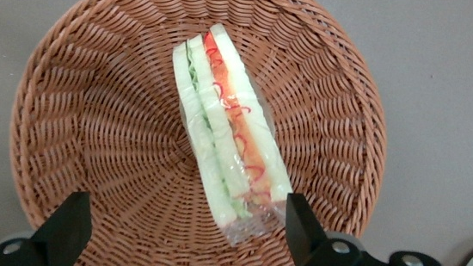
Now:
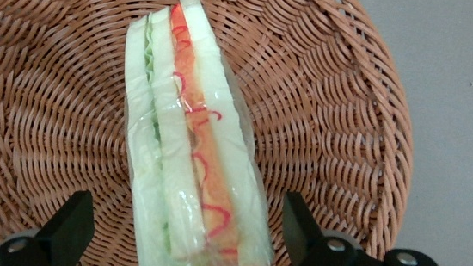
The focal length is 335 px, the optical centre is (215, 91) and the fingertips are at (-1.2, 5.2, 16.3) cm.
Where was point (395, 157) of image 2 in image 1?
[373, 133]
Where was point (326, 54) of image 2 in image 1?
[319, 62]
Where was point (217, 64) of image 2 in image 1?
[243, 74]
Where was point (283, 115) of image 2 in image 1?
[290, 109]
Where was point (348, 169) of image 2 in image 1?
[341, 146]
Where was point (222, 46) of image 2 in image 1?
[241, 60]
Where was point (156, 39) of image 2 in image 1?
[196, 59]
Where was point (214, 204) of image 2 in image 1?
[252, 164]
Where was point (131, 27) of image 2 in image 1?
[175, 51]
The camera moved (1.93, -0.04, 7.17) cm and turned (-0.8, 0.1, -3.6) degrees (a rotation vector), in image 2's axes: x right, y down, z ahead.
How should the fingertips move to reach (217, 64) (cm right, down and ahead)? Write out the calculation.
Same point in image 1: (243, 74)
Lens distortion: small
Corrected for the turn = (243, 74) rotated by (0.8, -0.1, 3.6) degrees = (244, 71)
Disparity in x = 244 − 217 = 27 px
Pixels from centre = 244 − 215 = 29 px
Depth = (focal length × move right − pixels from centre × move ahead) ÷ disparity = (335 × 1.93 − 29 × 7.17) ÷ 27 = (646.55 − 207.93) ÷ 27 = 438.62 ÷ 27 = 16.2 cm
Right of the camera = (x − centre x) × depth ÷ focal length = (217 − 215) × 16.2 ÷ 335 = 0.1 cm
Down from the camera = (y − centre y) × depth ÷ focal length = (64 − 91) × 16.2 ÷ 335 = -1.3 cm
Offset = (right, down, depth) − fingertips = (0.1, -1.3, 16.2) − (-1.2, 5.2, 16.3) = (1.3, -6.5, -0.1) cm
Between the fingers? no
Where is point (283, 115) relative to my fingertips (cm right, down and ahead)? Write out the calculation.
Same point in image 1: (290, 109)
Lens distortion: small
Corrected for the turn = (290, 109) rotated by (0.8, -0.1, 3.6) degrees = (288, 109)
Disparity in y = 109 − 115 = -6 px, too small to triangulate
Depth by eye ≈ 22.2 cm
Right of the camera = (x − centre x) × depth ÷ focal length = (283 − 215) × 22.2 ÷ 335 = 4.5 cm
Down from the camera = (y − centre y) × depth ÷ focal length = (115 − 91) × 22.2 ÷ 335 = 1.6 cm
Offset = (right, down, depth) − fingertips = (4.5, 1.6, 22.2) − (-1.2, 5.2, 16.3) = (5.7, -3.6, 5.9) cm
Between the fingers? no
